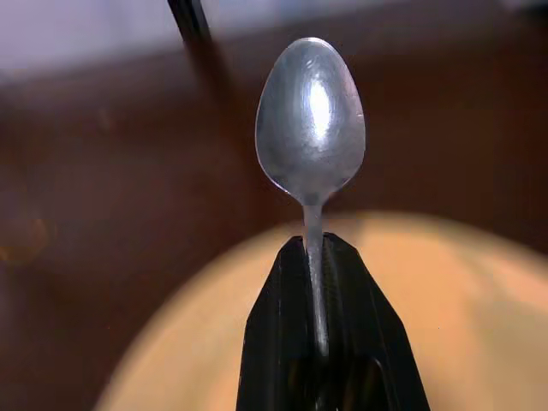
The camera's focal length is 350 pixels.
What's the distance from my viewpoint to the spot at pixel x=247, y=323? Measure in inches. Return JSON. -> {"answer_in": 2.9}
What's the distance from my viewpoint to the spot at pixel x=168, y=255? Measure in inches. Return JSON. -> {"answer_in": 8.7}
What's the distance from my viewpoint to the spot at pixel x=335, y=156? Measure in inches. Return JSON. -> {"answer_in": 4.7}
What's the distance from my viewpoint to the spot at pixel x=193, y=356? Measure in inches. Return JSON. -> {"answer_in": 6.0}
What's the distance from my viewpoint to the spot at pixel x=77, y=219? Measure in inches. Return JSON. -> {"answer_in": 11.0}
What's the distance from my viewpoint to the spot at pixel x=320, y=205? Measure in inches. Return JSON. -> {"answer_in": 4.6}
